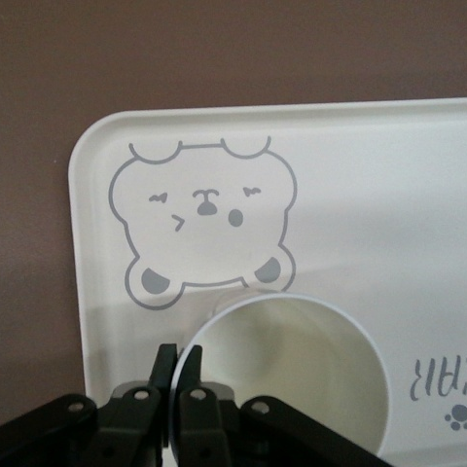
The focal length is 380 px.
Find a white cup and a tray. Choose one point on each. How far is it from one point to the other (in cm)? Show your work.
White cup: at (289, 347), depth ≈ 20.3 cm
Tray: at (369, 208), depth ≈ 21.8 cm
Offset across the image ≈ 9.1 cm
Depth offset = 21.8 − 20.3 = 1.5 cm
Distance = √(offset across the image² + depth offset²) = √(9.1² + 1.5²) = 9.2 cm
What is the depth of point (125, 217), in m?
0.202
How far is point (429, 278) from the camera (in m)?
0.221
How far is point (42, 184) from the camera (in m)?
0.201
